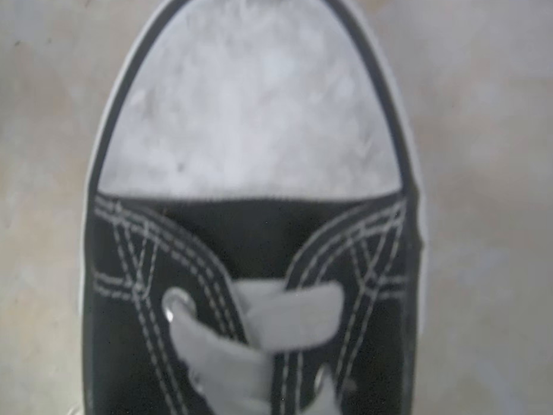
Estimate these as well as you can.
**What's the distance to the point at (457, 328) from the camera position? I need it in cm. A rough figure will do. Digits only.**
12

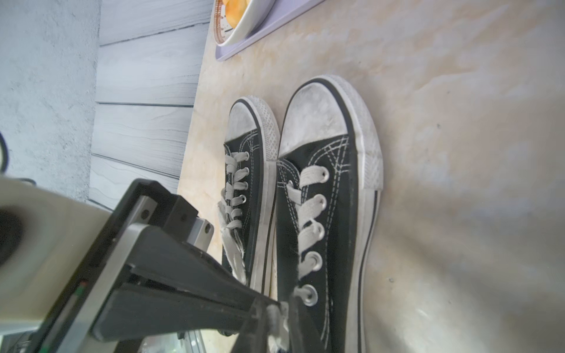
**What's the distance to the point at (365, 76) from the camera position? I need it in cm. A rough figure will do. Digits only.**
14

